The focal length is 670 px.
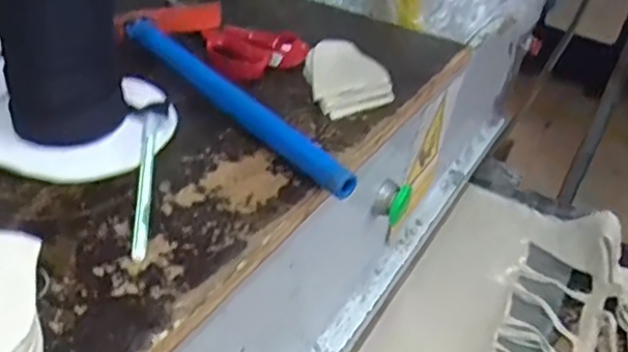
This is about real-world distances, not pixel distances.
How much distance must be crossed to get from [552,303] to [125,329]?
664mm

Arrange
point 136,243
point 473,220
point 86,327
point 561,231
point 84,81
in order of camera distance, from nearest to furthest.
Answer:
point 86,327 < point 136,243 < point 84,81 < point 561,231 < point 473,220

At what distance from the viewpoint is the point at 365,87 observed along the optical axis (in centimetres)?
53.8

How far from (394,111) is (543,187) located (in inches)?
61.31

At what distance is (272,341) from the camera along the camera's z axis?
1.884 ft

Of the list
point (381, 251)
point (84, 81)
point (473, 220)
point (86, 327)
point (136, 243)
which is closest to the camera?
point (86, 327)

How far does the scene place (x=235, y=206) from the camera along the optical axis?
40.8 cm

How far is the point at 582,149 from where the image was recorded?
1.447 m

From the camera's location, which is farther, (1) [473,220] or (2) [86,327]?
(1) [473,220]

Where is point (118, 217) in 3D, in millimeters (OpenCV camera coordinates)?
(-113, 24, 386)

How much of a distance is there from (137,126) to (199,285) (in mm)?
159

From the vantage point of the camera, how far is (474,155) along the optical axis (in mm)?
964

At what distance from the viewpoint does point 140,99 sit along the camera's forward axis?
49.1cm

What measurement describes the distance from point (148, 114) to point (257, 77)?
106mm

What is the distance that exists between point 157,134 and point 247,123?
6.3 centimetres

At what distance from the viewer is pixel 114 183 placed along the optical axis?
421 millimetres

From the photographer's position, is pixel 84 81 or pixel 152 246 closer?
pixel 152 246

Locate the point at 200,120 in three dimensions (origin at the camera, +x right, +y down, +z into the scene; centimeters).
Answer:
(-8.4, -4.1, 49.5)

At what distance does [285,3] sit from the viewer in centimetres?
71.5

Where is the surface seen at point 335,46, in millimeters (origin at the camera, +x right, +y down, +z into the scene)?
(19, -117, 603)

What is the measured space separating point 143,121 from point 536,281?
60.1 cm

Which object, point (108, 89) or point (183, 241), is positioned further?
point (108, 89)

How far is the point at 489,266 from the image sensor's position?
1.003 metres
